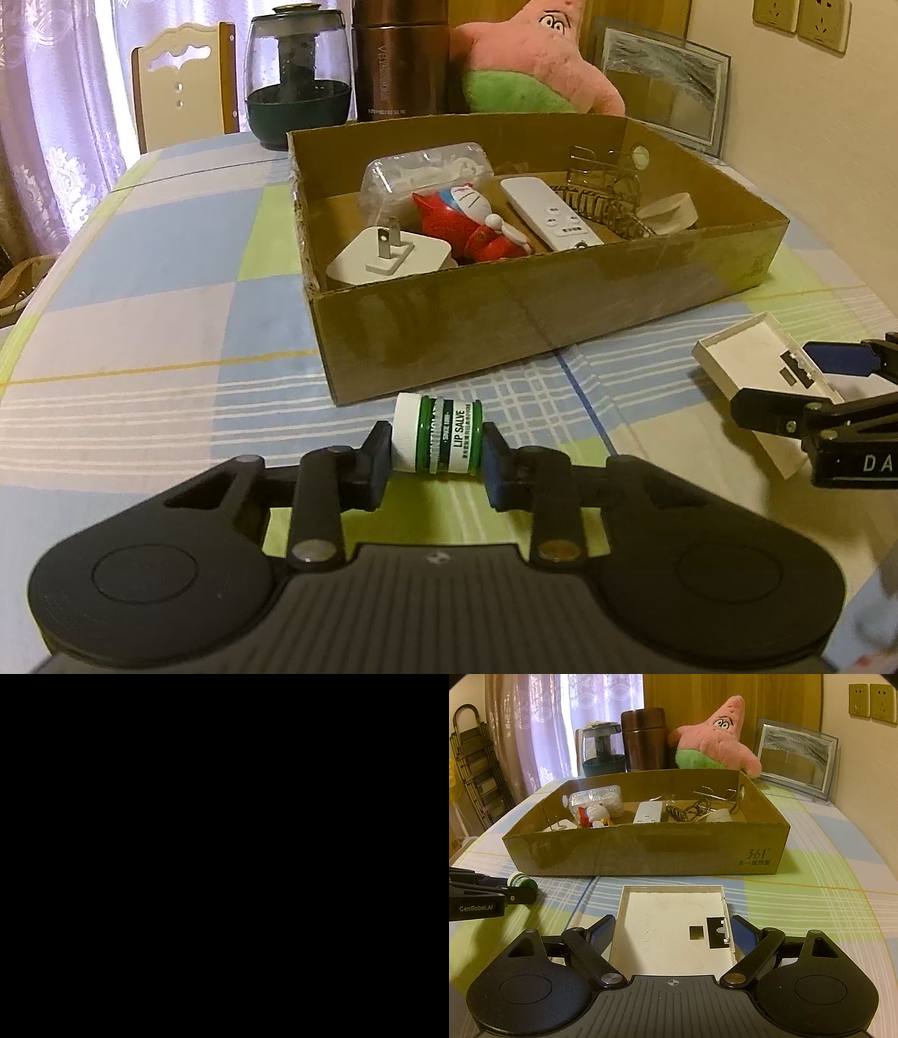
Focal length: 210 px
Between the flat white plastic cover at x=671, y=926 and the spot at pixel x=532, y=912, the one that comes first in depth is the flat white plastic cover at x=671, y=926.
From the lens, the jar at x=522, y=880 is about 0.19 meters away.
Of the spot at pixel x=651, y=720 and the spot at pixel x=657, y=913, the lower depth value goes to the spot at pixel x=657, y=913.
